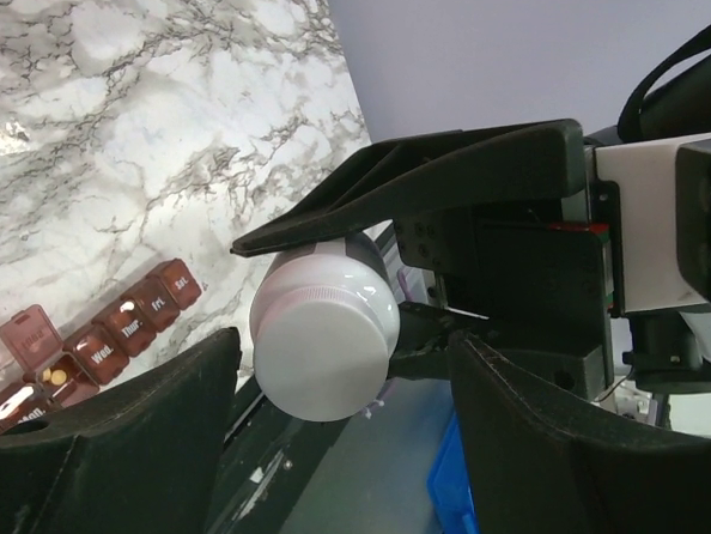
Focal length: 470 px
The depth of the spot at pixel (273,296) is 15 centimeters.
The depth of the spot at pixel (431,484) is 79 centimeters.
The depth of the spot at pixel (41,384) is 30 centimeters.
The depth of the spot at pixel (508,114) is 69 centimeters.
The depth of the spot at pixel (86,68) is 37 centimeters.
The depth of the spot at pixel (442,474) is 79 centimeters.
